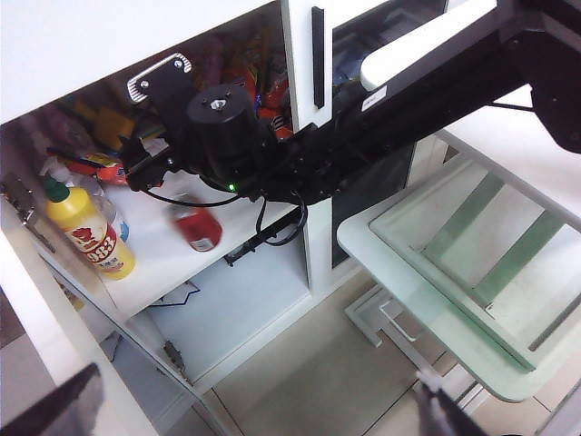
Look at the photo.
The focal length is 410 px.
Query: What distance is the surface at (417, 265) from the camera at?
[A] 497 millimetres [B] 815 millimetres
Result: B
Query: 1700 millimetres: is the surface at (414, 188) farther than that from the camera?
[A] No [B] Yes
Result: A
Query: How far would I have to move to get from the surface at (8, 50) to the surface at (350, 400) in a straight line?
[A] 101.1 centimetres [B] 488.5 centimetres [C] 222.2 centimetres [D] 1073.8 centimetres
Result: A
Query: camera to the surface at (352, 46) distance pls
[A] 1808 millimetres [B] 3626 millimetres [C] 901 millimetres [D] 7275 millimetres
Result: C
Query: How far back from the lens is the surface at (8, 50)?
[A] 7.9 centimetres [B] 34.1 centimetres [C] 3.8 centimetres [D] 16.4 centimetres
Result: B
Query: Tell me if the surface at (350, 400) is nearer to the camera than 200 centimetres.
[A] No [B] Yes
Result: B
